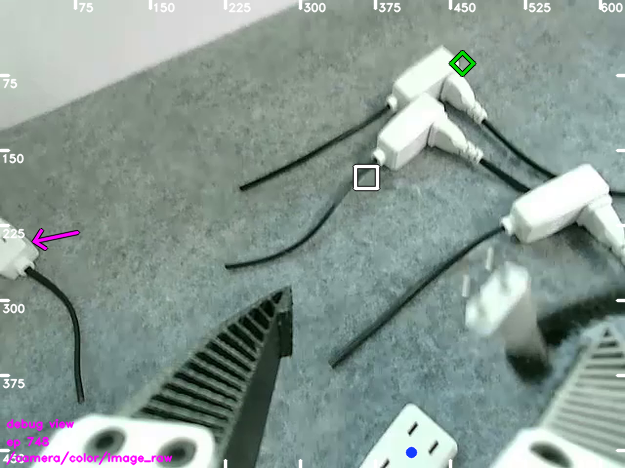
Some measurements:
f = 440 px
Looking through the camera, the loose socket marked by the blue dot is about 0.205 m away.
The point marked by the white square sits 0.308 m from the camera.
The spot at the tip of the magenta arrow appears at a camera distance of 0.337 m.
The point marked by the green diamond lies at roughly 0.342 m from the camera.
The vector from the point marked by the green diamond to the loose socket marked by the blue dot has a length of 0.280 m.
